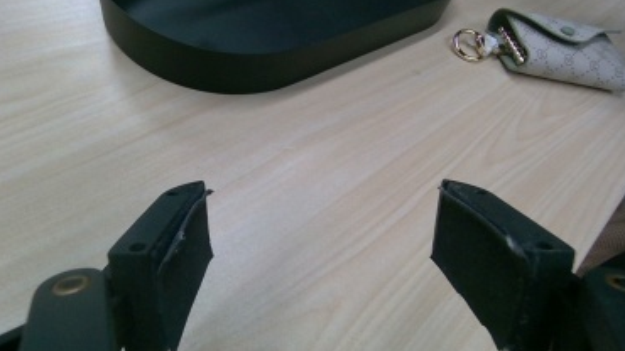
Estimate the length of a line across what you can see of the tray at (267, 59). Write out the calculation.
Actual size ≈ 19.7 cm
Edge pixels: (112, 37), (402, 37)
Size in the image = 402 − 112 = 290 px
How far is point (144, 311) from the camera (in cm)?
6.9
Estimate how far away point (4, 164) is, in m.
0.16
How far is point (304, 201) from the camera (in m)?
0.18
